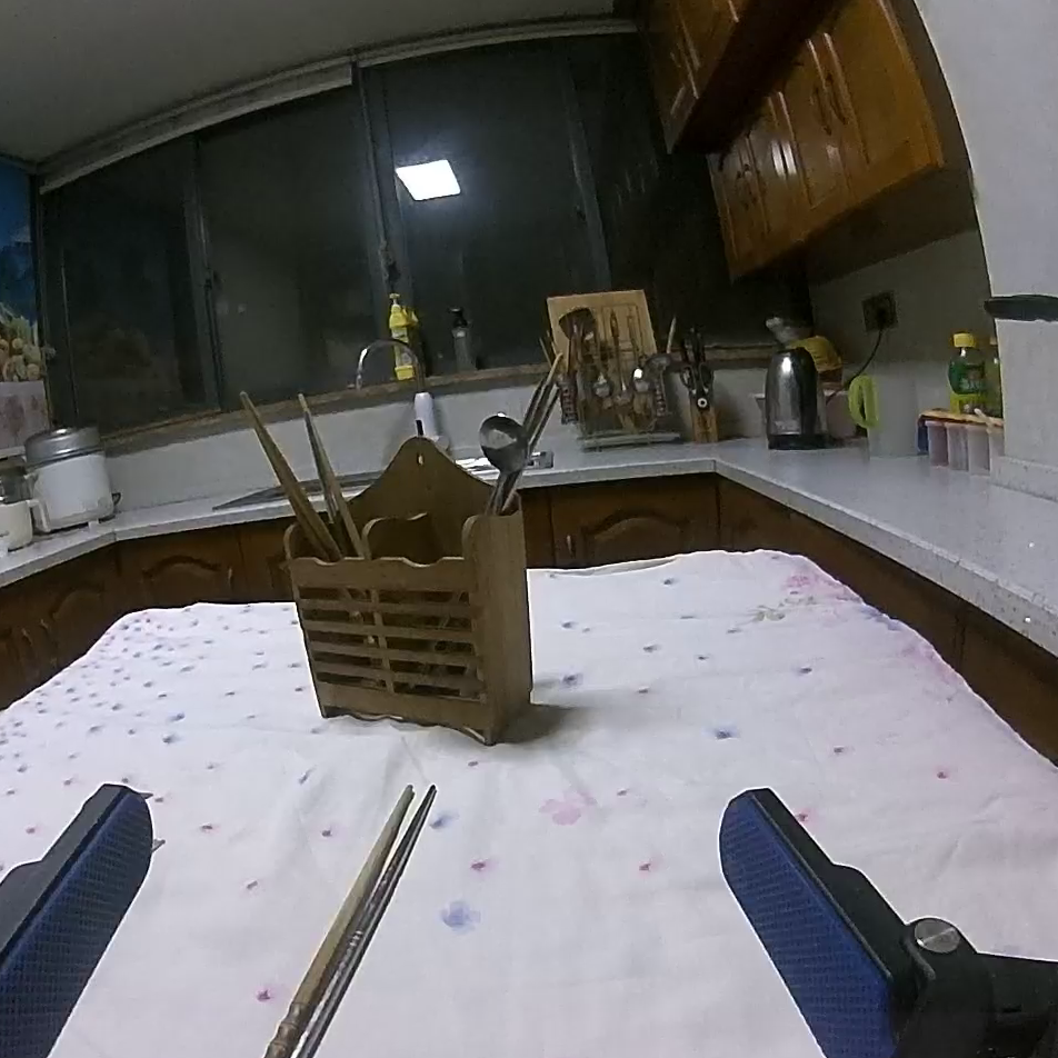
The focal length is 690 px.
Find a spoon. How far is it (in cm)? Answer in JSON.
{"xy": [500, 433], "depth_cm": 40.7}
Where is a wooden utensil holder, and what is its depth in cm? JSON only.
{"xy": [407, 639], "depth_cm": 43.5}
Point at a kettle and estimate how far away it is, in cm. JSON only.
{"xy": [790, 393], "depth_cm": 131.5}
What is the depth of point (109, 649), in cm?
72.7
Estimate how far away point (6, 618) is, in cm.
123.1
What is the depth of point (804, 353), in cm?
126.2
